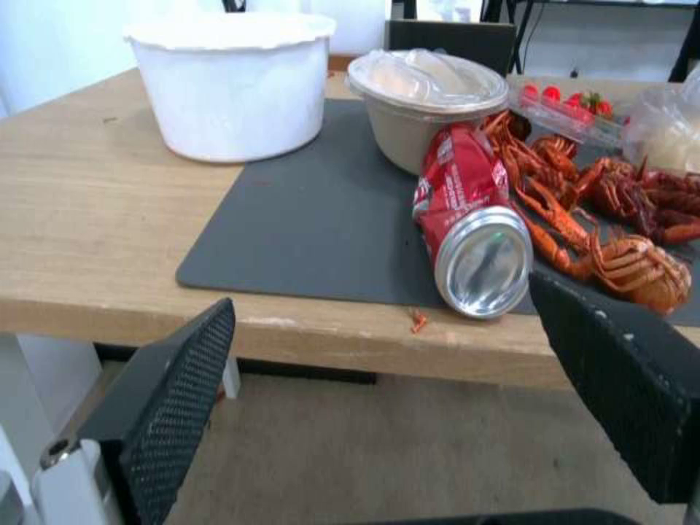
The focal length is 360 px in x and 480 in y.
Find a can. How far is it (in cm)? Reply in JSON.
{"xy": [477, 239], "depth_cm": 18.8}
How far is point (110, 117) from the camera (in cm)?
47.4
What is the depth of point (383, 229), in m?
0.284
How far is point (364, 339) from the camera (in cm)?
20.6
